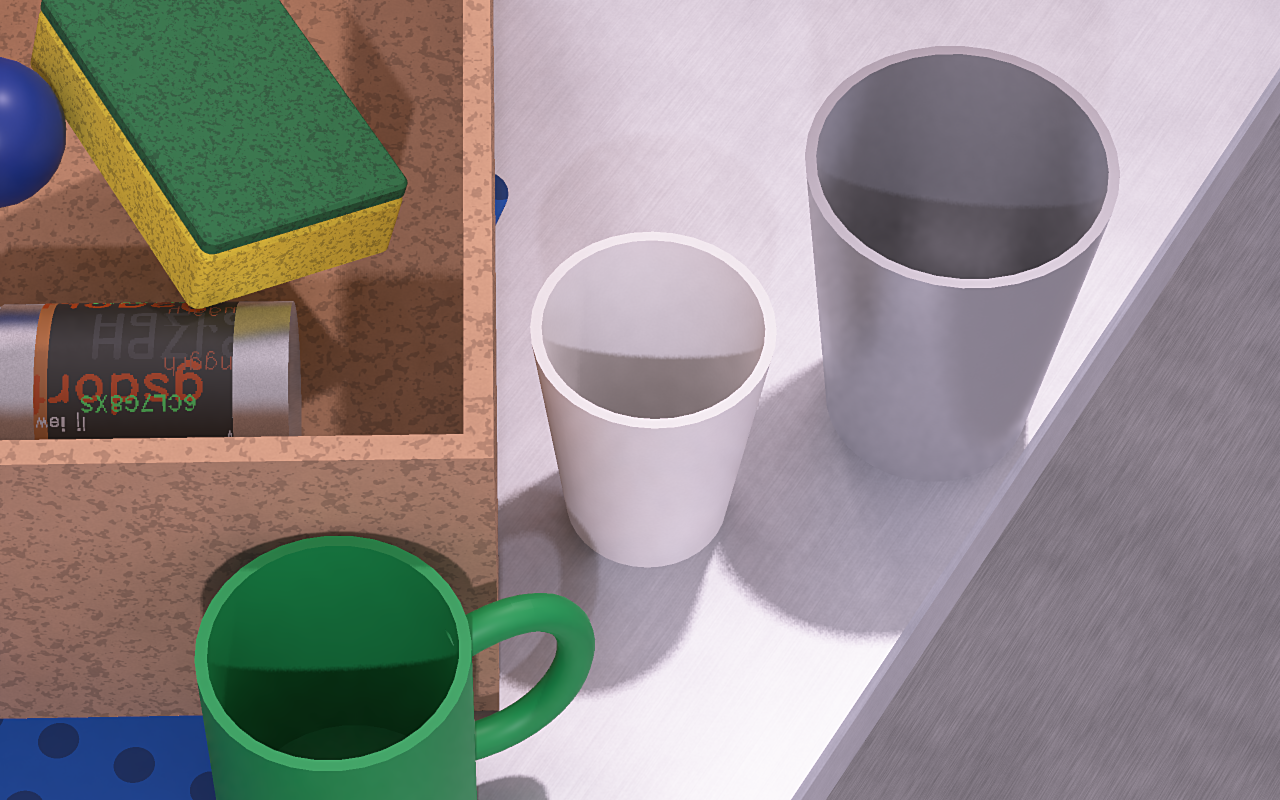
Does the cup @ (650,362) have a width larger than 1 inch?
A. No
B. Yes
B

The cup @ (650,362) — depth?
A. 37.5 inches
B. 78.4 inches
A

